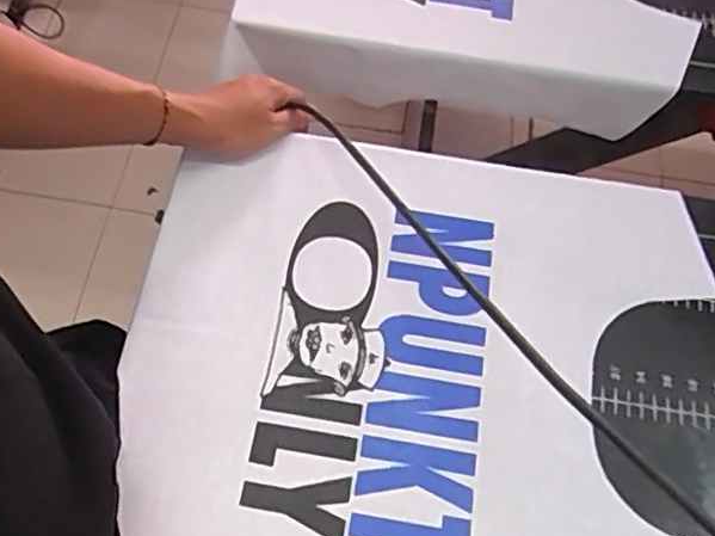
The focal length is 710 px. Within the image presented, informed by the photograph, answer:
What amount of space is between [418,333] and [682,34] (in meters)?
0.436

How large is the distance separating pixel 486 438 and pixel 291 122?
325 millimetres

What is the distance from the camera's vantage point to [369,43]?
697 mm

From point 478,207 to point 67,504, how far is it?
15.85 inches

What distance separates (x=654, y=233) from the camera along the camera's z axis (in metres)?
0.616

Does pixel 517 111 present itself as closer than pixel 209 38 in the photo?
Yes

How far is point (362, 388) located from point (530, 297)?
0.529ft

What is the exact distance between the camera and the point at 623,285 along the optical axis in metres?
0.596

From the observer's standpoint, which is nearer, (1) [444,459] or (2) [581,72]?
(1) [444,459]

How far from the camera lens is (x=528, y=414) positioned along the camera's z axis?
0.544 m

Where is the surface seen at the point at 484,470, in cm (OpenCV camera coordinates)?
(9.2, 14.8, 52.7)

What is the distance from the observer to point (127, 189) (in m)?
1.629

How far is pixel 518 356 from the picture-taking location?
566 millimetres

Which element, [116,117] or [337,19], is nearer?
[116,117]

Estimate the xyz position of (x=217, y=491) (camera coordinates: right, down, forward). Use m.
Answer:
(-0.100, 0.160, 0.510)

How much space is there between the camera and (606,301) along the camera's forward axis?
591mm

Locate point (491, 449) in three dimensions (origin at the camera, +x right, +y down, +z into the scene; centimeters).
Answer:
(9.8, 13.4, 53.4)

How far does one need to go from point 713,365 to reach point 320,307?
31.4 cm

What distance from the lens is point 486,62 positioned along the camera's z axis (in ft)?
2.303

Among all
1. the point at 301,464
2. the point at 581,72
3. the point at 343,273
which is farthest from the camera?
the point at 581,72

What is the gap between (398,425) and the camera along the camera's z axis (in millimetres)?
541

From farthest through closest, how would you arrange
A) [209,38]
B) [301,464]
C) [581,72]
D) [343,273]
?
[209,38]
[581,72]
[343,273]
[301,464]

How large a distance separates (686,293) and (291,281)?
12.93 inches
